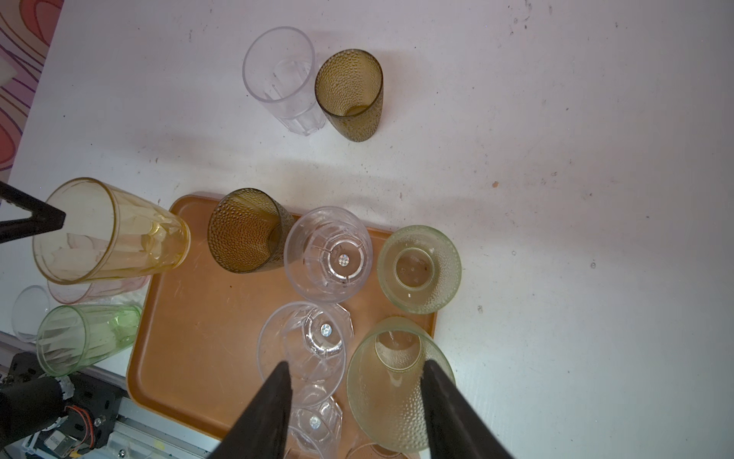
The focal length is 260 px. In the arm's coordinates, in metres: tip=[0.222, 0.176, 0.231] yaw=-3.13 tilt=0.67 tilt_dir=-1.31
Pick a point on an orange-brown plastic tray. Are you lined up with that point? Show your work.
Orange-brown plastic tray: at (192, 371)
Spot straight below the gripper: (385, 307)
Offset right in the image ~ -0.255 m
Offset up in the image ~ -0.079 m
Image right, in the arm's axes = (cos(yaw), sin(yaw)) = (cos(-3.13), sin(-3.13)) = (-1.000, -0.012)
Image up, in the arm's axes = (-sin(yaw), cos(yaw)) = (0.012, -1.000)
Move = offset right * image right + offset up * image up = -0.255 * (-1.000, -0.012) + (-0.079) * (0.012, -1.000) = (0.254, 0.082) m
Target = tip + move = (0.222, 0.176) + (0.254, 0.082) = (0.476, 0.258) m
Distance to move = sqrt(0.254**2 + 0.082**2) = 0.267 m
Lined up (within 0.02 m)? 0.267 >= 0.02, so no
